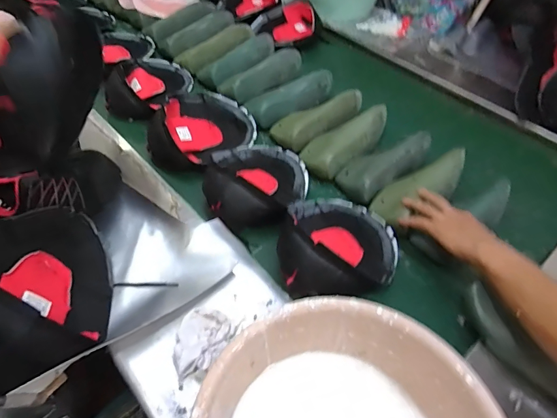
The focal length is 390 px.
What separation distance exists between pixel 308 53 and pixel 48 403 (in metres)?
1.117

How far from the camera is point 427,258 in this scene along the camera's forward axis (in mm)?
717

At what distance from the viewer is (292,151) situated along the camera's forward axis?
0.857 metres

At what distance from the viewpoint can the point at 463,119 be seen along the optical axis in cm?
103.9

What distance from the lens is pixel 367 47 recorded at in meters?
1.263

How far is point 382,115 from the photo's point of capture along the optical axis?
88.2 cm

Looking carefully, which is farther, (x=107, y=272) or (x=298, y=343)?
(x=107, y=272)

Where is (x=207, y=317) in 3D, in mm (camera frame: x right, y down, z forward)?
(-104, 159, 552)

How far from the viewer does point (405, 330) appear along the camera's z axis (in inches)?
17.74

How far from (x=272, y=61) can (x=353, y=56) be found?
0.374 meters

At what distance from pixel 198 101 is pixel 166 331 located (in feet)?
1.787

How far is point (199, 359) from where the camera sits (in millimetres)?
500

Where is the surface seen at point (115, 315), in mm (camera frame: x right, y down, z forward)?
(-236, 154, 540)

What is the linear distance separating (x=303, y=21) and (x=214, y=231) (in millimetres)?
872

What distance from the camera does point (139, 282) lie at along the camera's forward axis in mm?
586

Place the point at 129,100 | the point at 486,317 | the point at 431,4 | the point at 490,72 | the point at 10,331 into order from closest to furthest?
the point at 10,331 < the point at 486,317 < the point at 129,100 < the point at 490,72 < the point at 431,4

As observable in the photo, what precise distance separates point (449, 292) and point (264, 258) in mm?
322

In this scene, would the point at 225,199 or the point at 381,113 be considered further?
the point at 381,113

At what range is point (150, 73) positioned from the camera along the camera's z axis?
1015mm

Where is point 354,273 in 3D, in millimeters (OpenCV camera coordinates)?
(113, 99, 586)

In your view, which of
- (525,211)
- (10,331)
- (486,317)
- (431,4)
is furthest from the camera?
(431,4)

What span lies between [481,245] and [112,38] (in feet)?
3.632

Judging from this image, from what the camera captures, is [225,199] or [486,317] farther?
[225,199]
